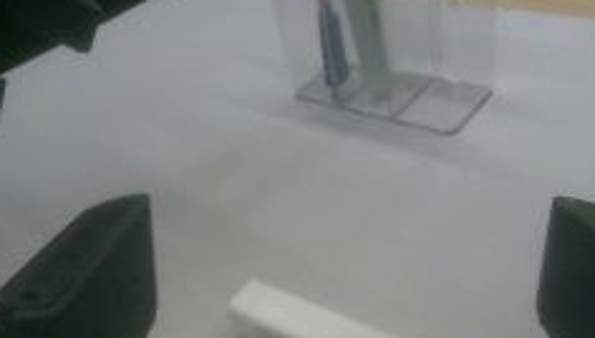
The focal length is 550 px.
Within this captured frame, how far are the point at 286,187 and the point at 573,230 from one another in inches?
9.21

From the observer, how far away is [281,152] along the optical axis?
346mm

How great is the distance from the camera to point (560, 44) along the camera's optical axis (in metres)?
0.388

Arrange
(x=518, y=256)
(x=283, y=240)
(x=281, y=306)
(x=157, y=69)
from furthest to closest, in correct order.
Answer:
(x=157, y=69)
(x=283, y=240)
(x=518, y=256)
(x=281, y=306)

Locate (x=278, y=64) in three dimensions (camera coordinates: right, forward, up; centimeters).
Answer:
(-1.5, 44.7, 8.4)

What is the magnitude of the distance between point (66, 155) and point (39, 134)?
0.052m

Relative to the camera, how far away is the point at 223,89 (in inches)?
16.91

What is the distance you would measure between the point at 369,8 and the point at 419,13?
0.103ft

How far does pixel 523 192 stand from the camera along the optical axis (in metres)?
0.277

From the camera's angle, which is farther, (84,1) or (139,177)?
(139,177)

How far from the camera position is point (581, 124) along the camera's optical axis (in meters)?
0.312

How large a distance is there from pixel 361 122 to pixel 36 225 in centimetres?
21.2

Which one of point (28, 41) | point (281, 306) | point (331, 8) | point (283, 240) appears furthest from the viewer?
point (28, 41)

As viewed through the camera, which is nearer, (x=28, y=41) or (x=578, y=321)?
(x=578, y=321)

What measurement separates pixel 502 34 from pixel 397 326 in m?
0.276

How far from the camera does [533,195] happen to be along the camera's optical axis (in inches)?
10.80

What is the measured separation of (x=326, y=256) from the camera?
268 mm

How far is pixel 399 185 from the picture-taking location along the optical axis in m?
0.299

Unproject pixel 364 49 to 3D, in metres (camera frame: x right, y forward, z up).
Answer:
(0.040, 0.328, 0.071)

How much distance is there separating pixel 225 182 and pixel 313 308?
13.4 centimetres

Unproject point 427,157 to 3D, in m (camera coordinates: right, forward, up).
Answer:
(0.074, 0.315, 0.006)

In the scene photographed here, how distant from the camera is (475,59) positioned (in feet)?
1.045
